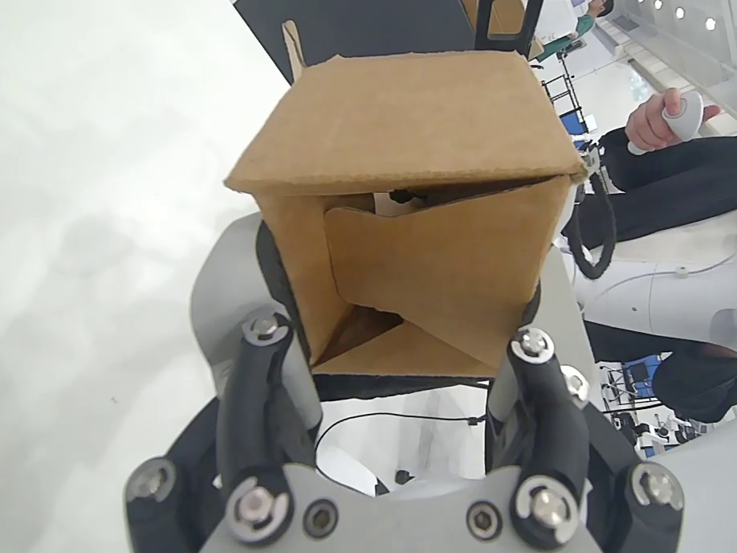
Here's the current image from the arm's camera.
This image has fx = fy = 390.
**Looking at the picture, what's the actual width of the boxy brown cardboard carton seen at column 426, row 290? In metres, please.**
0.069

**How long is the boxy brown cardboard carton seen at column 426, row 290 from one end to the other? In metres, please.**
0.104

